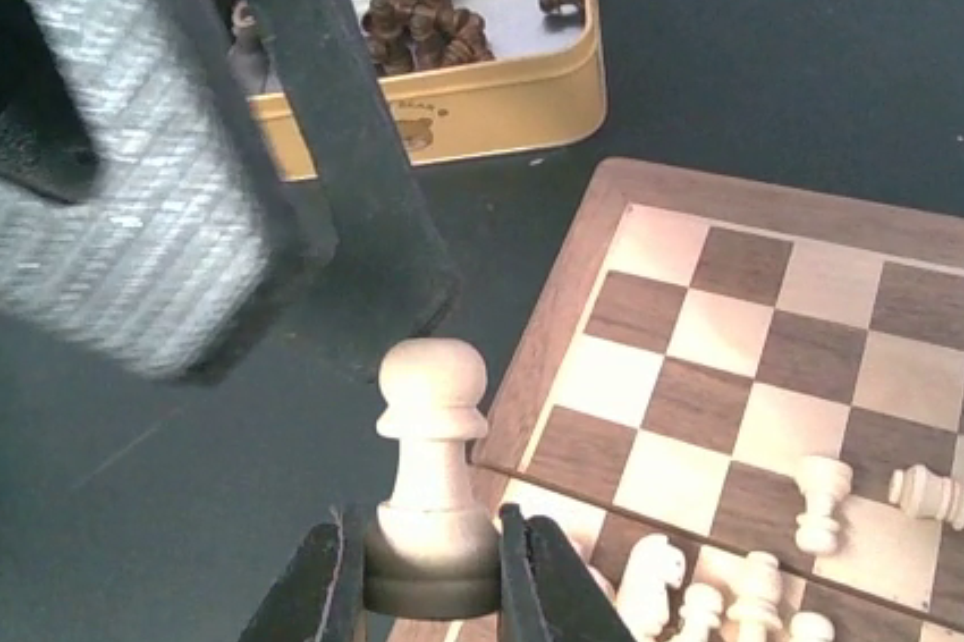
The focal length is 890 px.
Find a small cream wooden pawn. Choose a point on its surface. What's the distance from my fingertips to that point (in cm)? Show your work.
Where the fingertips would meet: pixel (429, 568), depth ≈ 9.6 cm
Small cream wooden pawn: pixel (429, 538), depth ≈ 8.7 cm
Forward = object depth - fingertip depth = 8.7 - 9.6 = -0.9 cm
Right of the fingertips ≈ 0.0 cm
Down from the fingertips ≈ -0.6 cm
Total distance = √(forward² + right² + down²) = √((-0.9)² + 0.0² + (-0.6)²) = 1.1 cm
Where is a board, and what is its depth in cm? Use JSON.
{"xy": [726, 330], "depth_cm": 31.4}
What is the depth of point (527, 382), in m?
0.323
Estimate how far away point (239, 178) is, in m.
0.066
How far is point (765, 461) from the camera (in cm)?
28.4
